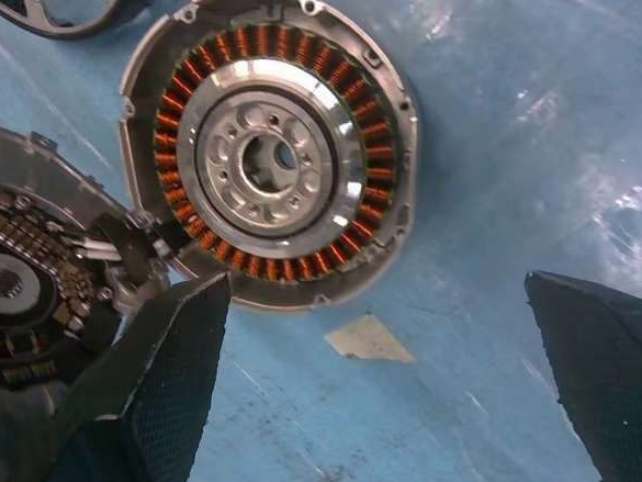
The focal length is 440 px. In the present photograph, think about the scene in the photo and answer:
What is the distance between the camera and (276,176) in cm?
13.3

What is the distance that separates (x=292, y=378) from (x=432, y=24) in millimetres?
155

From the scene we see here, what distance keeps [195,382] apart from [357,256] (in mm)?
66

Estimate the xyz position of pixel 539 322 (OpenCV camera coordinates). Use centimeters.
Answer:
(5.0, 1.9, 9.8)

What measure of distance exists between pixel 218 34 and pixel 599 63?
0.11 metres

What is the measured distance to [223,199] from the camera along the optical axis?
0.14m

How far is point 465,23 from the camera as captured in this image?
4.98 inches

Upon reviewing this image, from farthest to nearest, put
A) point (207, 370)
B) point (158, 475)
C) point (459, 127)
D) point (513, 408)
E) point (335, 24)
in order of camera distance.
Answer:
point (513, 408) → point (459, 127) → point (335, 24) → point (207, 370) → point (158, 475)

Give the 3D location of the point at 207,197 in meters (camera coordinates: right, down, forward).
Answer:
(-0.036, -0.014, 0.140)

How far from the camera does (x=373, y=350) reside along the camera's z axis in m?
0.18

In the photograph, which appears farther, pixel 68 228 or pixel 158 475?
pixel 68 228

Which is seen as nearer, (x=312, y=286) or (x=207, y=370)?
(x=207, y=370)

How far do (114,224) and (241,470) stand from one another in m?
0.18

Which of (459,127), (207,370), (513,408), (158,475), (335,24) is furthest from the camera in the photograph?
(513,408)

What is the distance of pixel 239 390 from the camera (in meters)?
0.21

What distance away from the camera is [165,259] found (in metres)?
0.14

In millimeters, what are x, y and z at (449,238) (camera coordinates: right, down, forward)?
(46, -1, 154)

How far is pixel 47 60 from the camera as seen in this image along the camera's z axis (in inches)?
6.58

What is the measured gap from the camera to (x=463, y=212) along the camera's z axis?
5.84 inches

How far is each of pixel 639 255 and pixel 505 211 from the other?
46mm

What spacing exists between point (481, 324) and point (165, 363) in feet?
0.42

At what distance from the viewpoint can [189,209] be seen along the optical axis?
0.469 ft
